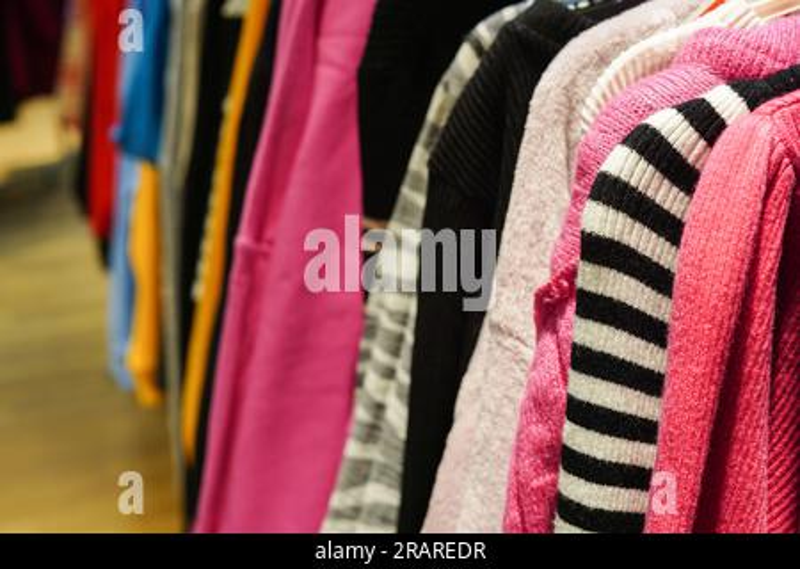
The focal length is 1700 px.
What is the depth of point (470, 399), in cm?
171.2
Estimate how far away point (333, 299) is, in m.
1.944
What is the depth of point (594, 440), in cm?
146.9
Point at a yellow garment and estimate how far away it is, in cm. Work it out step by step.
Location: (146, 290)
Edges: (146, 162), (146, 406)
Apparent span = 406 - 162 = 244 px
Physical span ~ 38.0 cm
Depth = focal length * physical span / apparent span = 1700 * 38.0 / 244 = 264.8 cm
